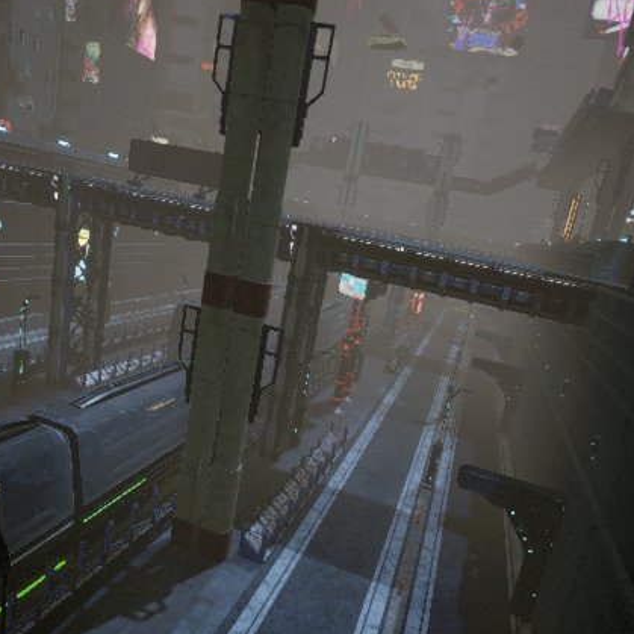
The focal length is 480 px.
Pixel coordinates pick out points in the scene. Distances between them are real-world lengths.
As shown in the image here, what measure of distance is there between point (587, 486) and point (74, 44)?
6546 cm

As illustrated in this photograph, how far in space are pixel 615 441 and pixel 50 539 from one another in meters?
16.9

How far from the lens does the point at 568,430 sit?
18.7 metres

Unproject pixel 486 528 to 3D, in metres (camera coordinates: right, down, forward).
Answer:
(7.97, 9.91, 22.03)

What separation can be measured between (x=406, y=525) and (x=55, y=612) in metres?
13.6

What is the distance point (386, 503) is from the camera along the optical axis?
2283 cm

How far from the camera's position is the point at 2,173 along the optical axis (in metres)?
27.8

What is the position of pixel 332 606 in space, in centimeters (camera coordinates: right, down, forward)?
(56, 980, 1626)

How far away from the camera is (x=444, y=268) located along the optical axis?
2063 cm

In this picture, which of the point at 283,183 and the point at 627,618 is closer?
the point at 627,618

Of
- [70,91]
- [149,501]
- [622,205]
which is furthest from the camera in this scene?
[70,91]

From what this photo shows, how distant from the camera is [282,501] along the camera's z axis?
67.7 ft

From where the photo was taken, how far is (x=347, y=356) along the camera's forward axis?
32.1m

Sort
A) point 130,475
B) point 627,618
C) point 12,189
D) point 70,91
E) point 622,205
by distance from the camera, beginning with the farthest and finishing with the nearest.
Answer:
point 70,91, point 622,205, point 12,189, point 130,475, point 627,618

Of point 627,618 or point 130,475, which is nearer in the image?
point 627,618

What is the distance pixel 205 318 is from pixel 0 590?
9.36m

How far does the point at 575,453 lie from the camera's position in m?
17.3

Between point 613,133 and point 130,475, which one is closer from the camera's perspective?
point 130,475

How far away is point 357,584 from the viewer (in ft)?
57.0

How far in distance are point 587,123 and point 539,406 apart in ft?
85.1

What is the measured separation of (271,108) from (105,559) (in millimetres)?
14743

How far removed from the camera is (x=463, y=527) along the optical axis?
21874 mm

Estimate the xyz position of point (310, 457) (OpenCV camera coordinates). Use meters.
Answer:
(-0.23, 7.13, 24.45)
